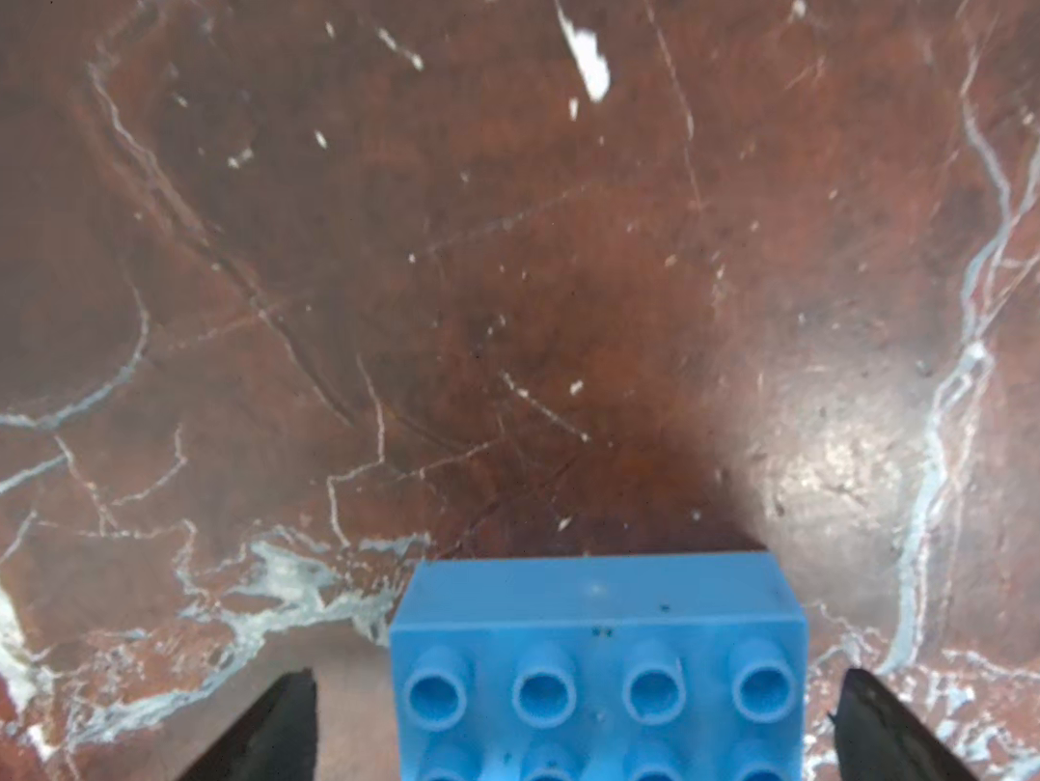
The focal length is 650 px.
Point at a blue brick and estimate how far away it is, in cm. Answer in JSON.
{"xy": [598, 683], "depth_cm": 9.9}
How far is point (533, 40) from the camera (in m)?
0.101
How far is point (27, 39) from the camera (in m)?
0.101
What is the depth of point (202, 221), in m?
0.106
